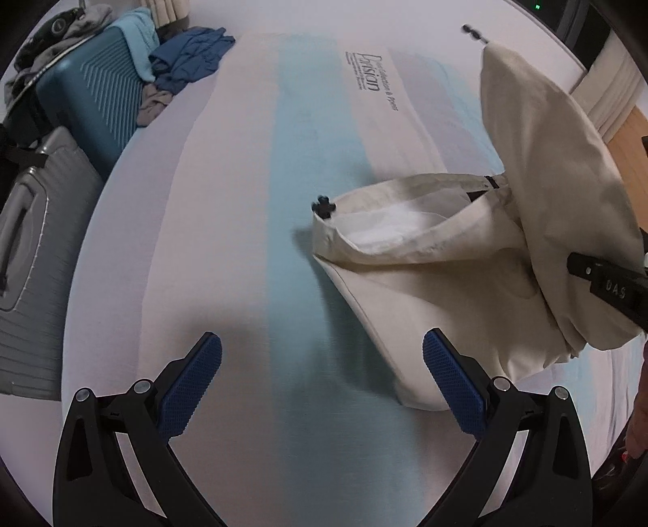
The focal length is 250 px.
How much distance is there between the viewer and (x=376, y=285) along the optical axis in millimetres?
227

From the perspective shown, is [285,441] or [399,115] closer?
[285,441]

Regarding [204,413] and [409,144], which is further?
[409,144]

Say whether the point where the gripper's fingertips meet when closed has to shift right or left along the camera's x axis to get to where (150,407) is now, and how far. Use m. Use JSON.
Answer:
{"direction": "left", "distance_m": 0.055}

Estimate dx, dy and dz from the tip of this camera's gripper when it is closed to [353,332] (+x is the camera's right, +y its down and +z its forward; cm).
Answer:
(2.7, 3.2, 11.1)

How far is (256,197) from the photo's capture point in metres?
0.299

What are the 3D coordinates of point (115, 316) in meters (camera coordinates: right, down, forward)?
(-0.251, 0.061, 0.212)

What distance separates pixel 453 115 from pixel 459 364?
23.50 inches

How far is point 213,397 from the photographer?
0.648 ft

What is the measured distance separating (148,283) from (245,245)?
129 mm

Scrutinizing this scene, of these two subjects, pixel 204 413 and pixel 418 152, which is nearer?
pixel 204 413

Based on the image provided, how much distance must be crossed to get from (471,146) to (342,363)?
49.3cm

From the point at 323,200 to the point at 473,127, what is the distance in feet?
1.636

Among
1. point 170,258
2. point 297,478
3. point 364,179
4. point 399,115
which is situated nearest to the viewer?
point 297,478

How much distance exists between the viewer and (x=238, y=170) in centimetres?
31.5

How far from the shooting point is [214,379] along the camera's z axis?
0.675 feet

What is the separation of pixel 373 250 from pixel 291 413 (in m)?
0.167

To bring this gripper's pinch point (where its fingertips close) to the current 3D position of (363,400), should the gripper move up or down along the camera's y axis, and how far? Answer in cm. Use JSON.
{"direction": "down", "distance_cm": 9.5}

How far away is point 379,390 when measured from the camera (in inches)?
8.54

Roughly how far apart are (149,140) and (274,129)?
0.812 ft

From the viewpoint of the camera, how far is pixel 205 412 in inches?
7.49

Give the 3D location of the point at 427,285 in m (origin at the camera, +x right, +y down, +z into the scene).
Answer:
(0.100, 0.021, 0.233)

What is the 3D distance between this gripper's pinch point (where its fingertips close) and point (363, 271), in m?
0.112

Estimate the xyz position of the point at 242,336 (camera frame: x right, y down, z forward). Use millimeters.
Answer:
(-82, 70, 227)

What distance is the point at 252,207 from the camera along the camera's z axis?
0.957 ft

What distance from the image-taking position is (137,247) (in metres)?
0.251

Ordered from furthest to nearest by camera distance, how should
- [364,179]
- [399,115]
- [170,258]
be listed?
[399,115] → [364,179] → [170,258]
